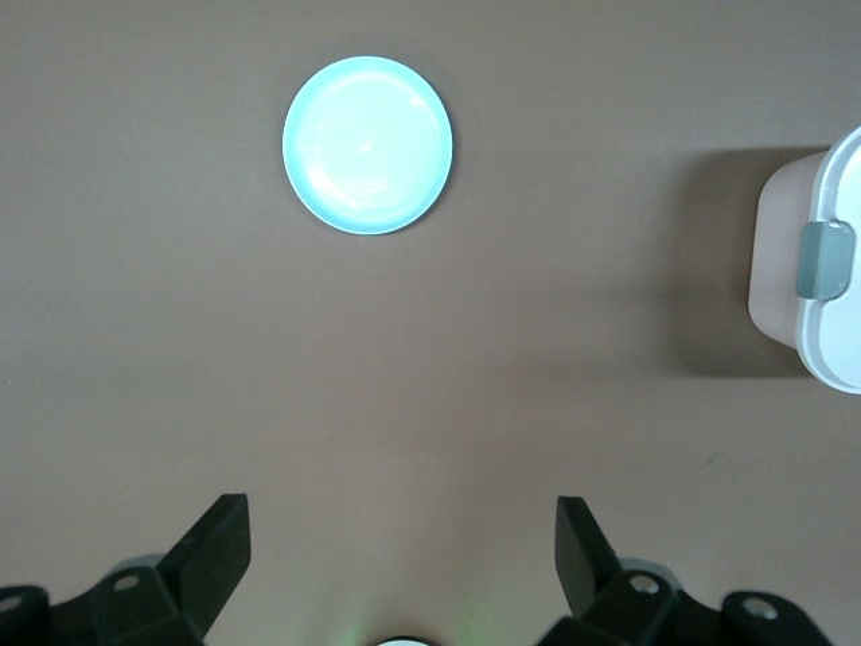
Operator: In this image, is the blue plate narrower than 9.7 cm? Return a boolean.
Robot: false
